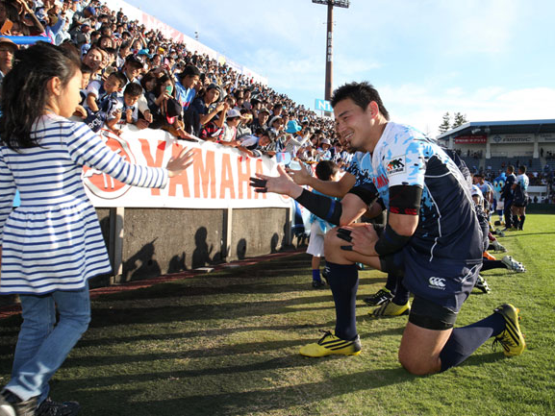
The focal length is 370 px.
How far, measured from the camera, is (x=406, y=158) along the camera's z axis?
239 centimetres

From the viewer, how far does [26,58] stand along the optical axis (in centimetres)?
194

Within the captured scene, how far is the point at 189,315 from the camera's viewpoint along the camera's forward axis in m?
3.90

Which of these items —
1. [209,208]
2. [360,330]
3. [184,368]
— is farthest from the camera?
[209,208]

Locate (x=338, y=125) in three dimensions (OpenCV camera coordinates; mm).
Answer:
(468, -638, 2859)

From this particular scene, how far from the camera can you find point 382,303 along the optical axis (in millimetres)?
4432

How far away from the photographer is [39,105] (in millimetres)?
1935

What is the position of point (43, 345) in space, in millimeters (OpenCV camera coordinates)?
(-1206, 710, 1936)

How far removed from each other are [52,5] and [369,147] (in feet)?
29.8

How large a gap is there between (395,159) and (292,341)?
1813 millimetres

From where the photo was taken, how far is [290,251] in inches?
357

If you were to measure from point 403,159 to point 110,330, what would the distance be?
2916mm

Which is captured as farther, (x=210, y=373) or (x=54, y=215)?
(x=210, y=373)

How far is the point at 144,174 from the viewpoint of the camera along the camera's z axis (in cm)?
209

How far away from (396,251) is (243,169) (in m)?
5.52

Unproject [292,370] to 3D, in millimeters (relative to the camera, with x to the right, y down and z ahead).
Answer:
(113, 1182, 2700)

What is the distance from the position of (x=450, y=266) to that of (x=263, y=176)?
1.45m

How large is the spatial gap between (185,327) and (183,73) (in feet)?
17.6

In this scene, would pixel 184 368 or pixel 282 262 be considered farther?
pixel 282 262

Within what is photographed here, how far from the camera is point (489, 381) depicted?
2.51 meters

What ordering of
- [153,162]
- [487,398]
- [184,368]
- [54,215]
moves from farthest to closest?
[153,162] → [184,368] → [487,398] → [54,215]

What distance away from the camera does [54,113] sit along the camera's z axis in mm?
2020

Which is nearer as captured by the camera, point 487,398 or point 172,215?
point 487,398
